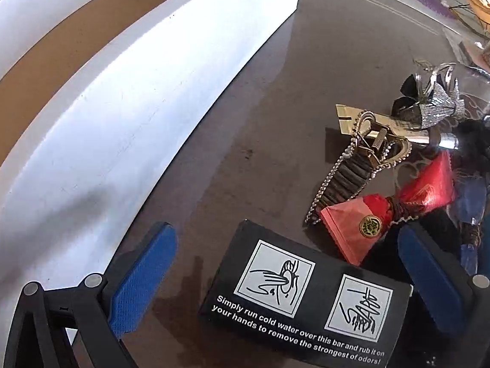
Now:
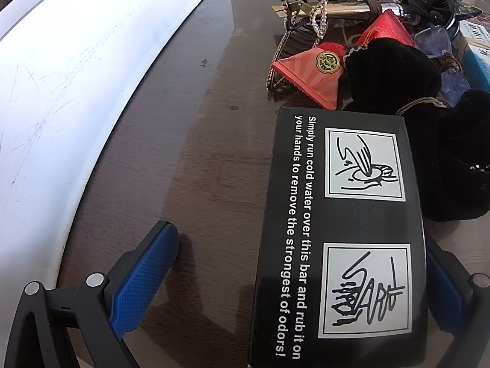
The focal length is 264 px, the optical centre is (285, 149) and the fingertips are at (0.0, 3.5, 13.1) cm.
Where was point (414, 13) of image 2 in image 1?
[467, 147]
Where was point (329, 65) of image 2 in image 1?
[371, 231]
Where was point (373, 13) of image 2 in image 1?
[430, 146]
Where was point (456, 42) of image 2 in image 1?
out of view
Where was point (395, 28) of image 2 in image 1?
[443, 181]
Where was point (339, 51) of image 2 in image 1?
[384, 215]
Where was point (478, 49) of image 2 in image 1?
out of view
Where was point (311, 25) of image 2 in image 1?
[370, 167]
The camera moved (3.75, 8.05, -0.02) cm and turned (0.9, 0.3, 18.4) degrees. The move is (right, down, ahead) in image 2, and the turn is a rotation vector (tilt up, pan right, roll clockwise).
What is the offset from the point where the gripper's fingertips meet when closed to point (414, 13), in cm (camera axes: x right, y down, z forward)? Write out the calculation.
Same point in image 1: (467, 147)
Lens distortion: too large to triangulate
Depth by eye ~ 20.9 cm
Right of the camera ~ 12.6 cm
Down from the camera ~ -13.2 cm
Offset = (right, down, depth) - fingertips = (12.6, -13.2, 20.9) - (0.0, 3.5, 13.1) = (12.6, -16.7, 7.8) cm
Between the fingers? no
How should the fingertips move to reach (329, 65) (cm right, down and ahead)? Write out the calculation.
Same point in image 1: (371, 231)
Lens distortion: small
Corrected for the turn = (371, 231) rotated by (-0.9, -0.3, -18.4) degrees = (392, 204)
Disparity in y = 204 - 65 = 139 px
Pixels from centre = 204 - 149 = 55 px
Depth = (focal length * move down - pixels from centre * move ahead) / disparity = (264 * 8.05 - 55 * (-0.02)) / 139 = (2125.2 - (-1.1)) / 139 = 2126.3 / 139 = 15.3 cm
Right of the camera ~ 2.7 cm
Down from the camera ~ -5.1 cm
Offset = (right, down, depth) - fingertips = (2.7, -5.1, 15.3) - (0.0, 3.5, 13.1) = (2.7, -8.6, 2.2) cm
Between the fingers? no
